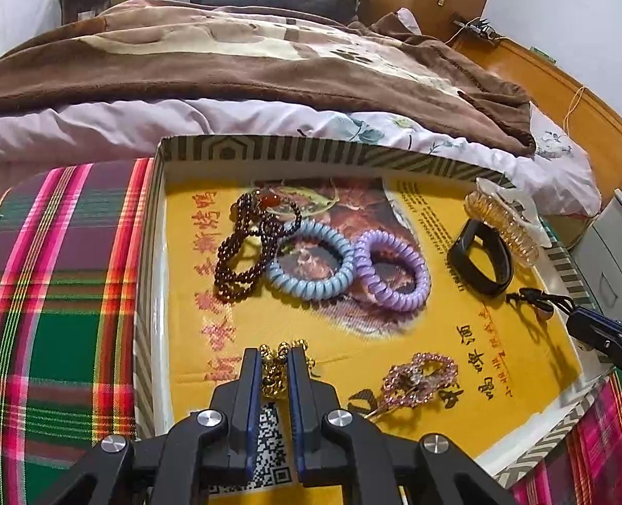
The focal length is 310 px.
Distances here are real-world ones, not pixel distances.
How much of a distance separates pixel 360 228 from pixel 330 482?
16.2cm

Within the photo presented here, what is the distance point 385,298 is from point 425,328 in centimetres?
3.3

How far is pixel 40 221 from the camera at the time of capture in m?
0.150

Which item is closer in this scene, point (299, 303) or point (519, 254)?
point (299, 303)

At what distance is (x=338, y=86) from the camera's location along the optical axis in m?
0.545

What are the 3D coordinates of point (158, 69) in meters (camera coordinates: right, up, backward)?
(-0.255, 0.331, -0.435)

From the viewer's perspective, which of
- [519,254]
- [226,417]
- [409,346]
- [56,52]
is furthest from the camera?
[56,52]

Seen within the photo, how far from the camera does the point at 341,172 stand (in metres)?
0.238

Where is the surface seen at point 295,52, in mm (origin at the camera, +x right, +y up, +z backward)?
(-24, 509, -678)

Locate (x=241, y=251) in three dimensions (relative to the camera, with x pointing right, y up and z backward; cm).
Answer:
(-3.8, 0.1, -16.8)

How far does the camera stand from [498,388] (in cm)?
15.3

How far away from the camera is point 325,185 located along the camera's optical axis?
0.231 m

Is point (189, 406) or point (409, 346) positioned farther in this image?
point (409, 346)

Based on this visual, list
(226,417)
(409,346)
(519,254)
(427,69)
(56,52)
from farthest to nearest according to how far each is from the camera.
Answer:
(427,69)
(56,52)
(519,254)
(409,346)
(226,417)

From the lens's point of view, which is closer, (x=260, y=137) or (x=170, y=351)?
(x=170, y=351)

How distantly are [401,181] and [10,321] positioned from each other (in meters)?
0.297

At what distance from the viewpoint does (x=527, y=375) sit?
0.539 ft

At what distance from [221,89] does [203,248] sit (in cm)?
35.4

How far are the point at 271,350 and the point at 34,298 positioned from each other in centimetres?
13.3

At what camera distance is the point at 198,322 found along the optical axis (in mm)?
138

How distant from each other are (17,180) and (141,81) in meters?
0.240

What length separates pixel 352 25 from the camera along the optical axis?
59.64 inches

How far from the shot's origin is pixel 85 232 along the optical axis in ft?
0.508
